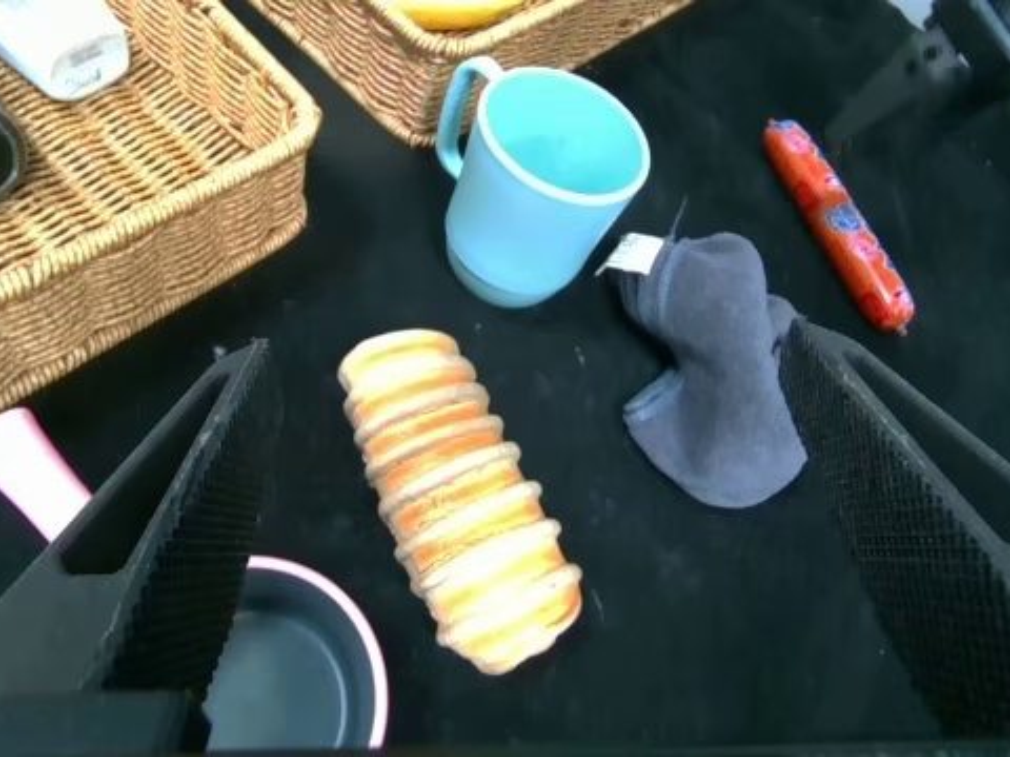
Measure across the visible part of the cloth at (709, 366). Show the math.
Real size ~ 13.9 cm
Edge pixels: (692, 238), (729, 507)
Apparent size = sqrt((729 - 692)**2 + (507 - 238)**2) = 272 px
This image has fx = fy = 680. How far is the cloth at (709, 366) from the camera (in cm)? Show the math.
Depth = focal length * real size / apparent size = 680 * 13.9 / 272 = 34.8 cm
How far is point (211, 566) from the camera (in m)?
0.09
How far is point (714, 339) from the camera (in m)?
0.33
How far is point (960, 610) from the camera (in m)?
0.08
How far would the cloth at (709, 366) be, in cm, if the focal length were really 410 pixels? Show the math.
Depth = focal length * real size / apparent size = 410 * 13.9 / 272 = 21.0 cm
